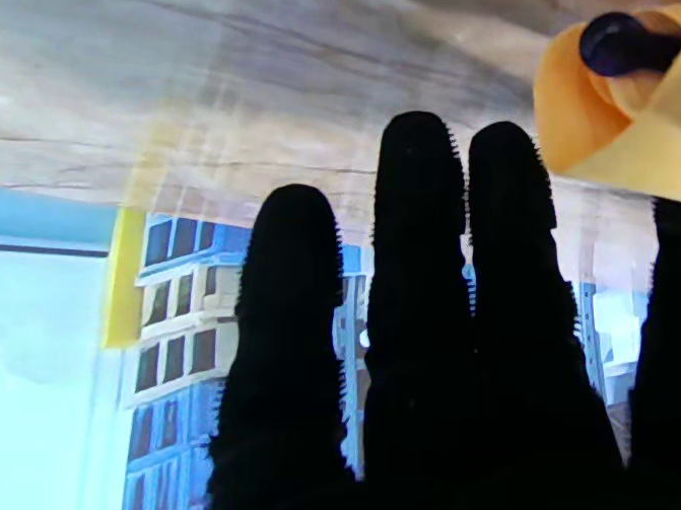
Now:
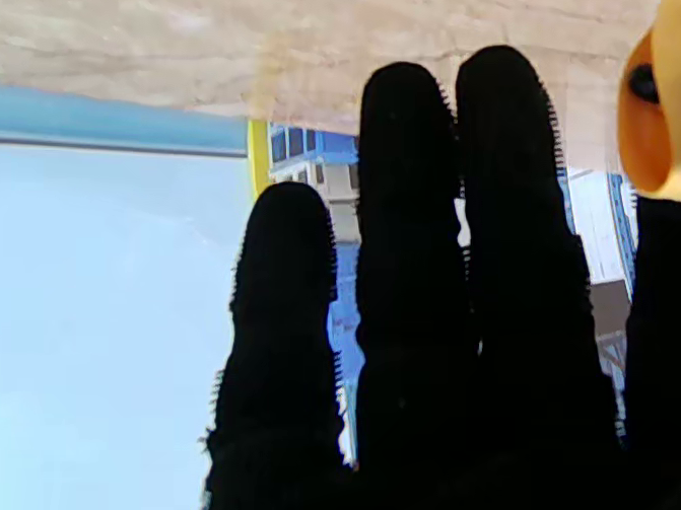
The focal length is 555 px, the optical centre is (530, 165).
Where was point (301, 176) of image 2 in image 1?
[184, 283]
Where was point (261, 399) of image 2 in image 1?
on the gripper
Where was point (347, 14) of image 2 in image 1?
[231, 115]
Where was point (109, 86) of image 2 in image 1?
out of view
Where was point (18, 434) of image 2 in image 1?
out of view
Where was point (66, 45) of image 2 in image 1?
out of view
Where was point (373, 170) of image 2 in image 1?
on the gripper
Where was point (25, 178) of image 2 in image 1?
out of view
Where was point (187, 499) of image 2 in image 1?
out of view
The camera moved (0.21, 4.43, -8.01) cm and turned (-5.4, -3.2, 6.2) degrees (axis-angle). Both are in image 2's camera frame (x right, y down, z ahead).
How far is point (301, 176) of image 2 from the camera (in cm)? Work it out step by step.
Same point in image 1: (184, 283)
Lens distortion: small
Corrected for the turn = (184, 283) rotated by (5.4, 3.2, -6.2) degrees = (242, 260)
Shift in y = 260 - 176 = 84 px
Pixels from centre = 260 - 165 = 95 px
Depth = (focal length * move down - pixels from centre * move ahead) / shift = (555 * 4.43 - 95 * (-8.01)) / 84 = (2458.65 - (-760.95)) / 84 = 3219.6 / 84 = 38.3 cm
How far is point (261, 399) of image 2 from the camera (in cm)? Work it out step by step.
Same point in image 1: it moves with the camera, so can't triangulate
Estimated depth: about 9.7 cm
